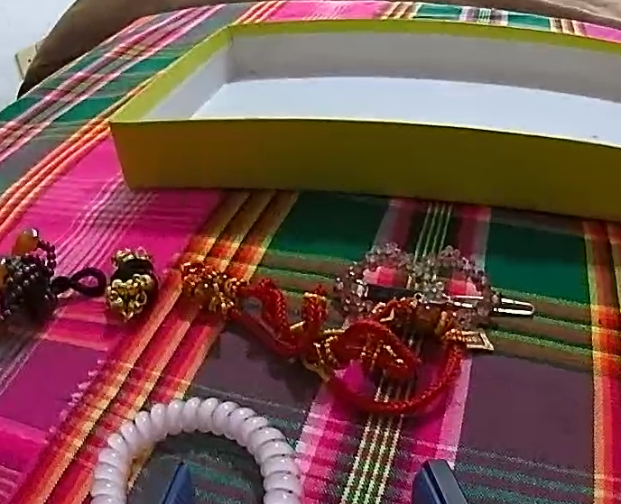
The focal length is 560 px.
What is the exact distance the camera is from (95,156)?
0.277 m

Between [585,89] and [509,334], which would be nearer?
[509,334]

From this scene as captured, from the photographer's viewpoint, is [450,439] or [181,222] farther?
[181,222]

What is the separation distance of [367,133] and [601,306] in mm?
100

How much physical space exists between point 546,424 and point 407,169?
0.108m

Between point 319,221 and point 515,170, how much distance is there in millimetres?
75

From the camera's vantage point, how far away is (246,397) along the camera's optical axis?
0.483 ft

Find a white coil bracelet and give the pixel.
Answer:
[213, 412]

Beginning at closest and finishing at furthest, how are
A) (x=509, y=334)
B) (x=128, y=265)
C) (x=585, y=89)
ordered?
(x=509, y=334)
(x=128, y=265)
(x=585, y=89)

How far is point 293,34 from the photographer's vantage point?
328mm

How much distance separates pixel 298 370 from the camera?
0.153 metres

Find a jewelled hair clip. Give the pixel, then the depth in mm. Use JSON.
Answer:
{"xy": [421, 281], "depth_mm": 166}

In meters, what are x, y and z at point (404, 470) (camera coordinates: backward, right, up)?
(-0.124, 0.023, -0.052)

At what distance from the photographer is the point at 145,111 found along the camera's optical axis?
25.2cm

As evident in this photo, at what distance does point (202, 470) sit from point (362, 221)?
4.38 inches

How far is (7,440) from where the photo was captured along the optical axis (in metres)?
0.140

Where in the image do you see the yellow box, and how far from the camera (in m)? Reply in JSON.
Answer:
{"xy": [393, 164], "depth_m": 0.204}

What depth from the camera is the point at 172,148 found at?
0.222 m

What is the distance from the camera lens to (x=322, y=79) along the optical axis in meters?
0.320

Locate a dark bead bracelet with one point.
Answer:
(23, 281)

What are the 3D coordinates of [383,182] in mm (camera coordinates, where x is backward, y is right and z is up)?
(-211, 28, 27)
